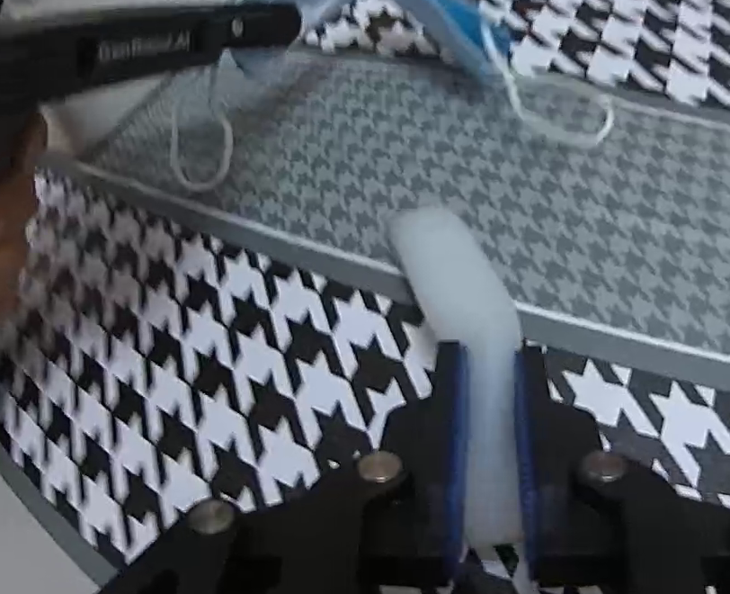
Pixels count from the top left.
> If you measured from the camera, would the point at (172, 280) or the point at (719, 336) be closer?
The point at (719, 336)
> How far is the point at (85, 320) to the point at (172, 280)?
1.6 inches
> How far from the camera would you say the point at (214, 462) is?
6.0 inches
